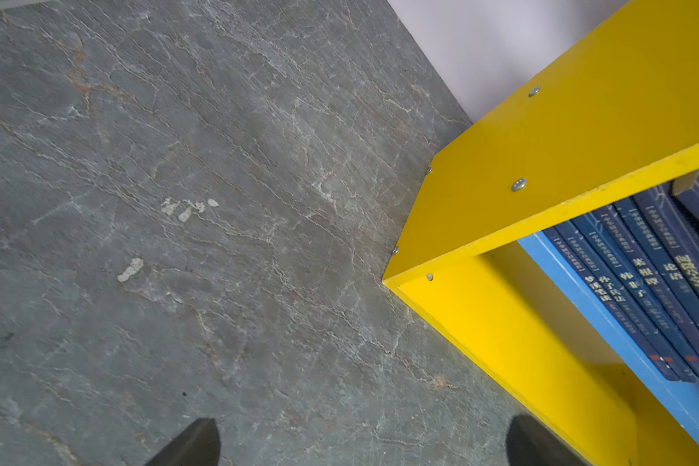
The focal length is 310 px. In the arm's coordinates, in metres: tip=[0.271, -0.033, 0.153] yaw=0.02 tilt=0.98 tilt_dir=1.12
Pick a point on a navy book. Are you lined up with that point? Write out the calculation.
Navy book: pixel (628, 211)
Where the gripper would land if lowered vertically: (231, 413)
Gap right in the image ≈ 0.147 m
Gap up in the image ≈ 0.098 m
Image right, in the arm's axes = (cos(yaw), sin(yaw)) = (cos(0.02), sin(0.02)) = (1.000, 0.020)
Image up, in the arm's axes = (-sin(yaw), cos(yaw)) = (-0.020, 1.000)
Move = gap right × image right + gap up × image up = 0.147 × (1.000, 0.020) + 0.098 × (-0.020, 1.000) = (0.145, 0.101) m
Goal = tip + move = (0.271, -0.033) + (0.145, 0.101) = (0.416, 0.068) m
Length of the move = √(0.145² + 0.101²) = 0.177 m
Lined up (within 0.02 m)? 0.177 ≥ 0.02, so no
